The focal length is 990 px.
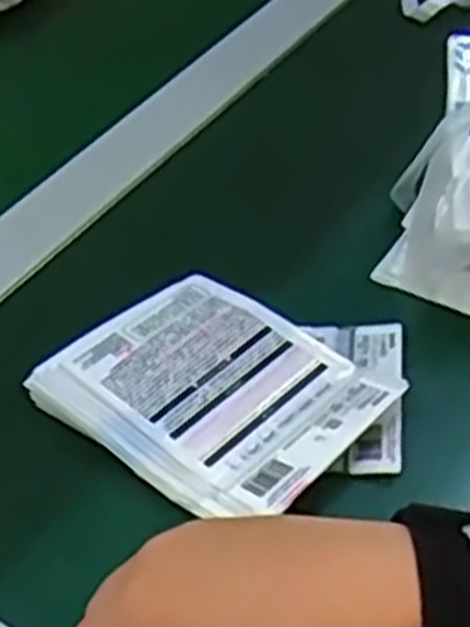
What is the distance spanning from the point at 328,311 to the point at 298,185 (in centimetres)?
10.2

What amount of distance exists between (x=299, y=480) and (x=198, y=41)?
0.960 metres

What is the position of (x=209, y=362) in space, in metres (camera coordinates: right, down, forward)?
(-0.013, 0.024, 0.491)

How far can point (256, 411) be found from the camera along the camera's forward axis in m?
0.474

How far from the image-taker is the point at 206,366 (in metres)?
0.489

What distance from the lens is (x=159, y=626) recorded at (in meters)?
0.331

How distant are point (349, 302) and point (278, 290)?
0.057 m

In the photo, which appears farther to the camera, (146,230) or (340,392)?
(146,230)

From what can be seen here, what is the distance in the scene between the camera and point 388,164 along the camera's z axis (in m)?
0.634

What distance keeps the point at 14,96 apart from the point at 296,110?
3.274 ft

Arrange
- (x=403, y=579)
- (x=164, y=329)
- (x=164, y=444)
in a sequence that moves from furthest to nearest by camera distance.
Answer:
(x=164, y=329)
(x=164, y=444)
(x=403, y=579)

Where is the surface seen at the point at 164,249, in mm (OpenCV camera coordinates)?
(-57, -50, 795)

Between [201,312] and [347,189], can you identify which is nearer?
[201,312]

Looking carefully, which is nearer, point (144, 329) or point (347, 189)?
point (144, 329)

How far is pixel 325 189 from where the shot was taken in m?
0.682

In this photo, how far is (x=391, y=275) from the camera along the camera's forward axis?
570 mm

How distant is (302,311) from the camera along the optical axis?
755 millimetres

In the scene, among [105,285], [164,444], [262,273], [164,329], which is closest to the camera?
[164,444]

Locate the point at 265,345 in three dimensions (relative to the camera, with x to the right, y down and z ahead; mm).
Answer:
(15, 17, 499)

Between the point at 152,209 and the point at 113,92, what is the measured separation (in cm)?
71.5

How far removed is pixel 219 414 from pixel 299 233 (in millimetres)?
275

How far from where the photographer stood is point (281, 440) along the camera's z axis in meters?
0.459

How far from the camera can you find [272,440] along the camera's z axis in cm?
46.1
